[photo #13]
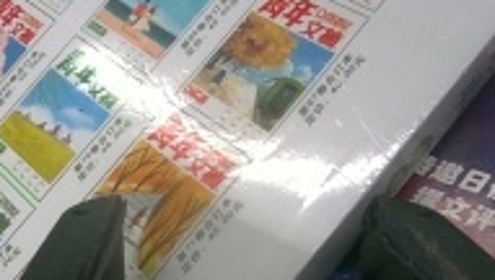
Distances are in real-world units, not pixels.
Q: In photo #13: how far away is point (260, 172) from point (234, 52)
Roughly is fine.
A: 3 cm.
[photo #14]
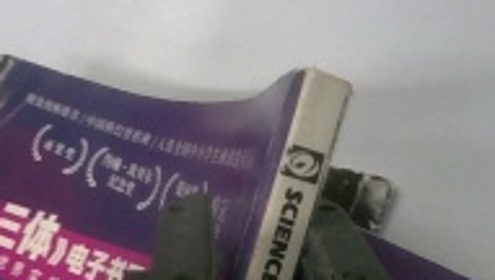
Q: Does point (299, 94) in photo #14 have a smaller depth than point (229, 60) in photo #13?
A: Yes.
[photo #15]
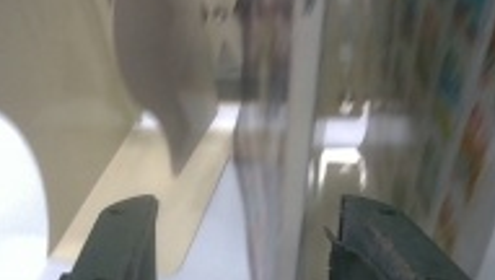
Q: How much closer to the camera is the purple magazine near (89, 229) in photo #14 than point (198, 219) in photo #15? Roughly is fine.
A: 17 cm.
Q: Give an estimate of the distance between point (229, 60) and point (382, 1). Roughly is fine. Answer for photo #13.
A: 3 cm.
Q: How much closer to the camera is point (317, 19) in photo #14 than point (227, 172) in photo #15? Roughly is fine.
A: 18 cm.
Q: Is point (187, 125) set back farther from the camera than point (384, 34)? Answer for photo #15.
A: Yes.
